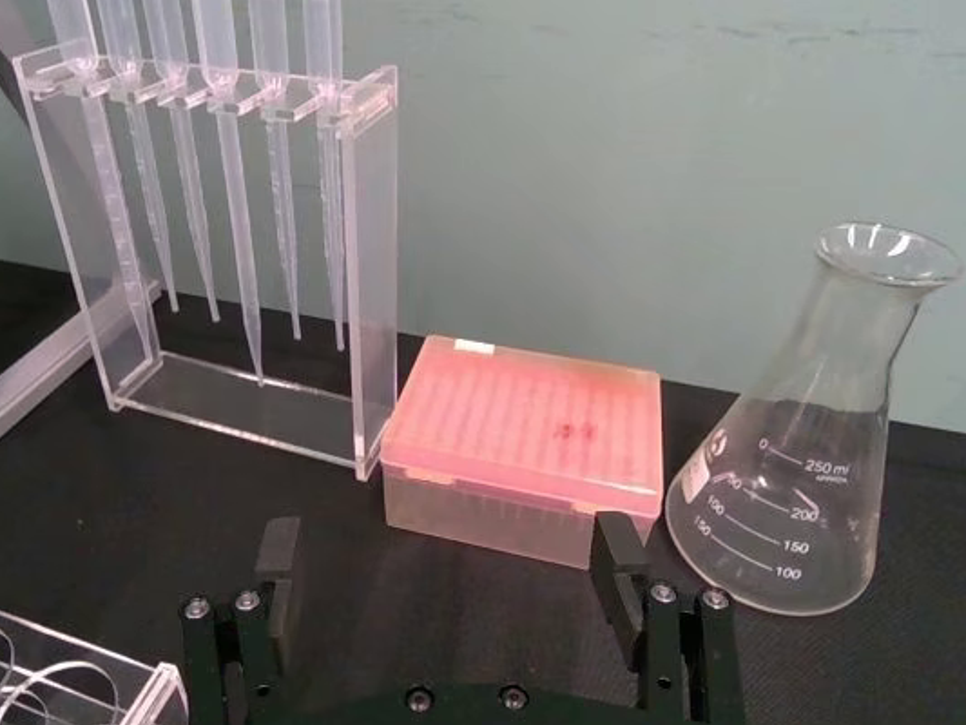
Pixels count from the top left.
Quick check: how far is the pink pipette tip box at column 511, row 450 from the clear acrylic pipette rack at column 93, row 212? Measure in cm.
Measured point to point, the pink pipette tip box at column 511, row 450 and the clear acrylic pipette rack at column 93, row 212 are 22 centimeters apart.
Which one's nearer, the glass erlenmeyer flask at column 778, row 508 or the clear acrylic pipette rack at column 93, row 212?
Between the glass erlenmeyer flask at column 778, row 508 and the clear acrylic pipette rack at column 93, row 212, the one closer to the camera is the glass erlenmeyer flask.
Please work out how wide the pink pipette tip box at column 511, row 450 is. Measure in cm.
The pink pipette tip box at column 511, row 450 has a width of 12 centimeters.
